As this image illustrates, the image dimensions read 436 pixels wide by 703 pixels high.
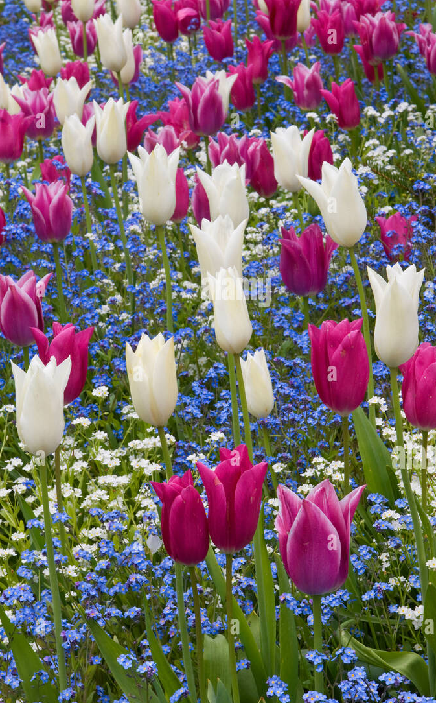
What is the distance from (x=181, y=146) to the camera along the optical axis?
468cm

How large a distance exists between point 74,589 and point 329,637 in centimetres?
83

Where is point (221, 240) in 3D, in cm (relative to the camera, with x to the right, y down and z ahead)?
(1, -29, 240)

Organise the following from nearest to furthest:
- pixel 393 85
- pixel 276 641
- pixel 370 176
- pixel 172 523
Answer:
pixel 172 523 < pixel 276 641 < pixel 370 176 < pixel 393 85

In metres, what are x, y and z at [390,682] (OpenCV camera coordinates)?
(0.40, 0.76, 2.17)

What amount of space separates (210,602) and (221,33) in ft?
11.6

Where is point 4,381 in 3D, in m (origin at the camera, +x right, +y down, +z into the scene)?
(-0.94, 0.13, 4.12)

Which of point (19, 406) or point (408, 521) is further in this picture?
point (408, 521)

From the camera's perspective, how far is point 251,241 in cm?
498

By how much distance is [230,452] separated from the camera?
1.97 metres

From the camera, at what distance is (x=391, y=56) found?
5.03 metres

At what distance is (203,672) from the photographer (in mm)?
2124

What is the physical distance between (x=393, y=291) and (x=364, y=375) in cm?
23

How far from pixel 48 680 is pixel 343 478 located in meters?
1.07

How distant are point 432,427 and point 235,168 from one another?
1.00 meters

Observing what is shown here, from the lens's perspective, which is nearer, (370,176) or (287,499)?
(287,499)

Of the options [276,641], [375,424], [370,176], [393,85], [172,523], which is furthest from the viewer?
[393,85]

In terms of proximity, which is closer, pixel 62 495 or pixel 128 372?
pixel 128 372

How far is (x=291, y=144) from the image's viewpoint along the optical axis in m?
3.39

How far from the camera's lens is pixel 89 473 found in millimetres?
3442

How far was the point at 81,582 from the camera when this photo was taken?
8.69 ft

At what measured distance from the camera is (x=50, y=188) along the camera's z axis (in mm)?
3808

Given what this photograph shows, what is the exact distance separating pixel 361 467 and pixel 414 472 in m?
0.20
